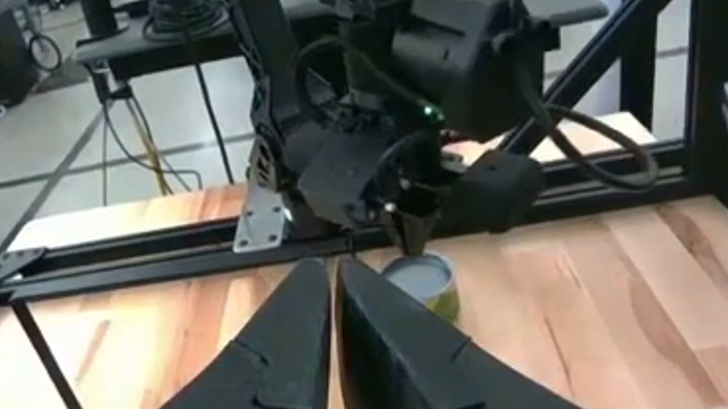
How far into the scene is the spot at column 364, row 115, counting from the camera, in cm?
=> 42.2 centimetres
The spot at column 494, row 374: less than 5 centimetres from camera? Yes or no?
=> no
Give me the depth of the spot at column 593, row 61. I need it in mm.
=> 557 millimetres
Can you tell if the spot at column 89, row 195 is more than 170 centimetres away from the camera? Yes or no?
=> yes
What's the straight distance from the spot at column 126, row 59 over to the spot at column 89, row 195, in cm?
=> 213.9 centimetres
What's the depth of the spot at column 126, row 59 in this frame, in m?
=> 0.963 metres
